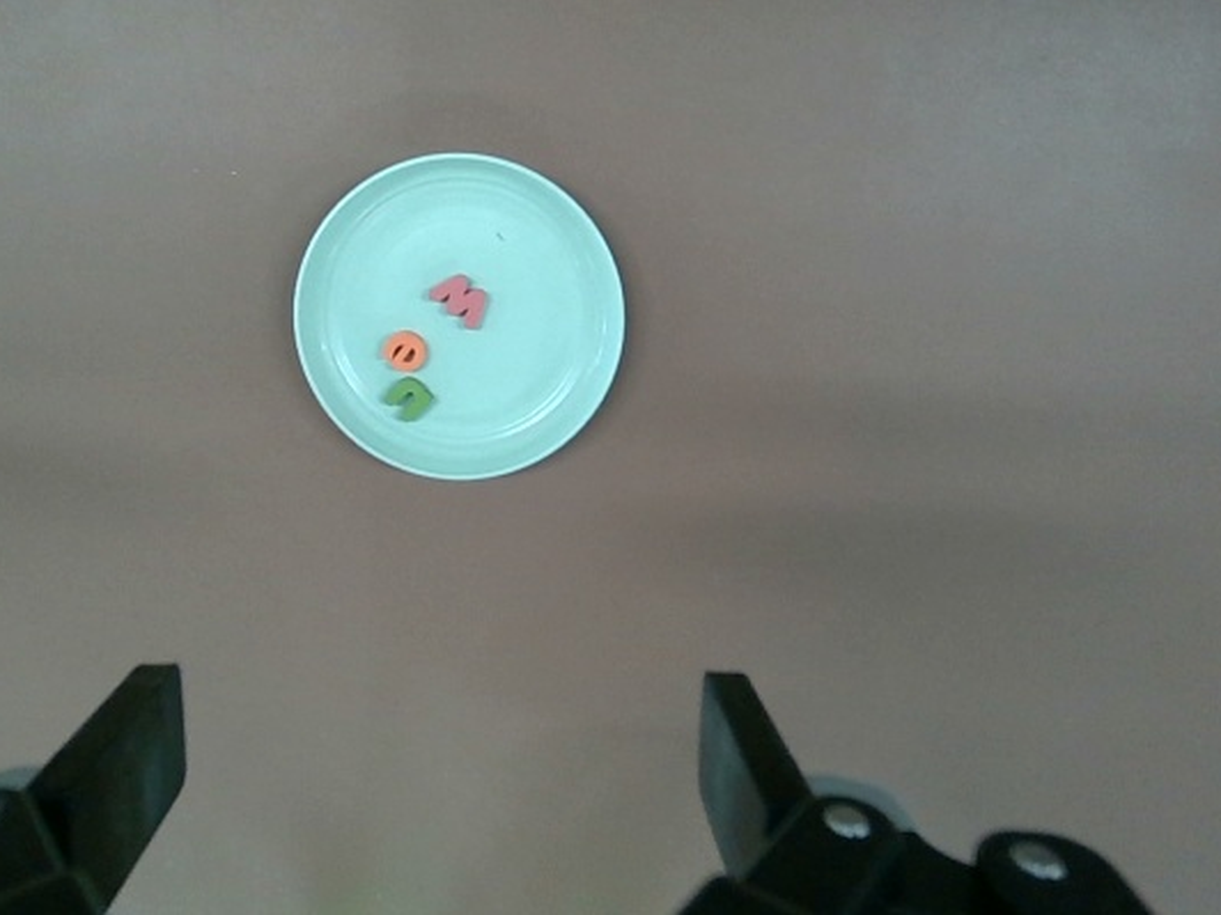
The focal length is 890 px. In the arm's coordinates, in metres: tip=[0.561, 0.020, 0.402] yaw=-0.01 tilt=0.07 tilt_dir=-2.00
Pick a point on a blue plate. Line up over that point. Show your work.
Blue plate: at (519, 381)
Spot straight below the gripper: (502, 351)
Error right in the picture ≈ 0.010 m
Error up in the picture ≈ -0.020 m
Picture right, in the arm's axes = (cos(yaw), sin(yaw)) = (cos(-0.01), sin(-0.01)) = (1.000, -0.010)
Picture up, in the arm's axes = (-sin(yaw), cos(yaw)) = (0.010, 1.000)
Move = error right · picture right + error up · picture up = 0.010 · (1.000, -0.010) + (-0.020) · (0.010, 1.000) = (0.010, -0.020) m
New position = tip + move = (0.561, 0.020) + (0.010, -0.020) = (0.571, 0.000) m
Length of the move = √(0.010² + (-0.020)²) = 0.022 m
Lined up already (within 0.02 m)? 0.022 ≥ 0.02, so no
